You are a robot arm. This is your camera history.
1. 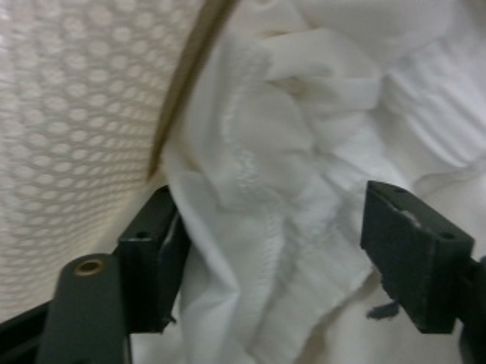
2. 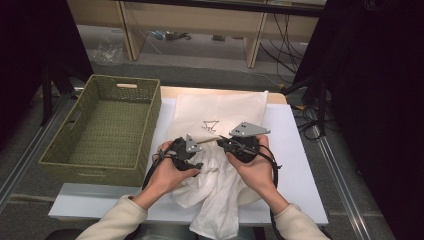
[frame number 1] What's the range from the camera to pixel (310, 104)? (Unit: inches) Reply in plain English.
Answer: Looking through the camera, pixel (310, 104) is about 3.6 in away.
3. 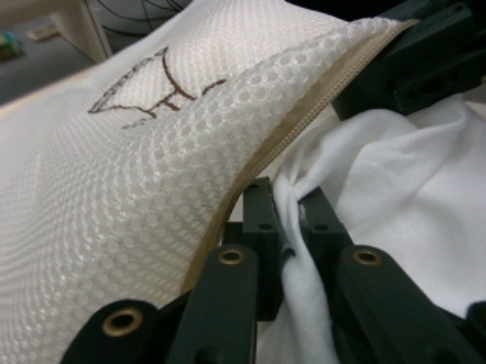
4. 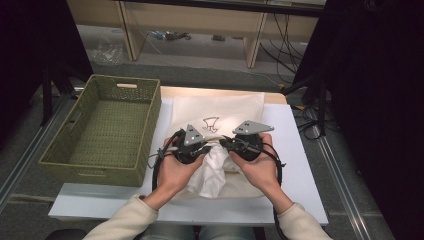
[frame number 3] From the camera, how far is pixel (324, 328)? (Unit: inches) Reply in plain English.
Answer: Pixel (324, 328) sits 2.8 in from the camera.
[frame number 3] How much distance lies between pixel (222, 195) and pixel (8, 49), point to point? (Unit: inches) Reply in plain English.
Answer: Measured in 3D, the distance from pixel (222, 195) to pixel (8, 49) is 82.9 in.
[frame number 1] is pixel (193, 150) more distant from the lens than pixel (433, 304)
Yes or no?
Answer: Yes.
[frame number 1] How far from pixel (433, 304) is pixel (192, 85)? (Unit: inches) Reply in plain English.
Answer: A string stretched from pixel (192, 85) to pixel (433, 304) would measure 3.1 in.
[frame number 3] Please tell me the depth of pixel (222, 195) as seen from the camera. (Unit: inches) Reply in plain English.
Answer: Seen from the camera, pixel (222, 195) lies at a depth of 3.8 in.
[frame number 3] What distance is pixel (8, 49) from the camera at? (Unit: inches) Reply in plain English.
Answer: The camera sees pixel (8, 49) at a depth of 66.9 in.
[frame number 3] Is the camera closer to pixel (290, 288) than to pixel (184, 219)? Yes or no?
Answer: Yes.
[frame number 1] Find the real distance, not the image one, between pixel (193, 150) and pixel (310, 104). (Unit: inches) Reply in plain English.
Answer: Pixel (193, 150) and pixel (310, 104) sit about 1.4 in from each other.
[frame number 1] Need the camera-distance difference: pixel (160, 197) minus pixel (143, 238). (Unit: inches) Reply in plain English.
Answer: From the viewpoint, pixel (160, 197) is farther than pixel (143, 238) by approximately 0.8 in.
